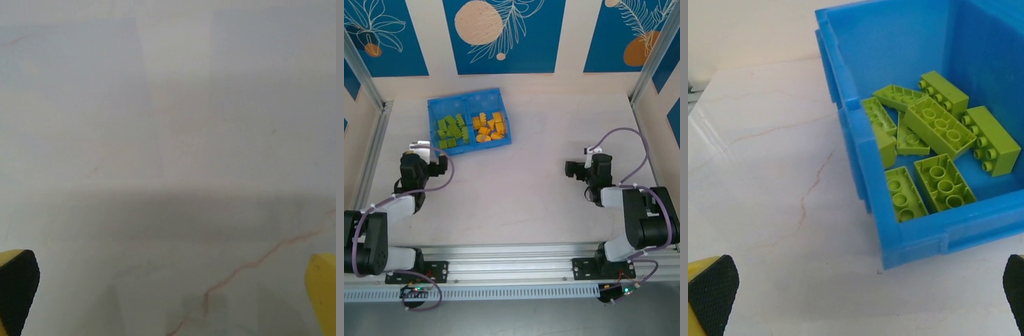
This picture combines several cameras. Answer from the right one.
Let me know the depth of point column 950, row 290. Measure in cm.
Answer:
About 19.2 centimeters from the camera.
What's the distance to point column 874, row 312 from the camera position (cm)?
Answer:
Around 19.0 centimeters.
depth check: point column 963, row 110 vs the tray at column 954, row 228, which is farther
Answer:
I think point column 963, row 110.
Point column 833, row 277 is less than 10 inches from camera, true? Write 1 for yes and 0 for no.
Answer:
1
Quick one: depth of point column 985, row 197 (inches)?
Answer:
About 9.2 inches.
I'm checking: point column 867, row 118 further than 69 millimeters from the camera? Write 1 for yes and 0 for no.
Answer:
1
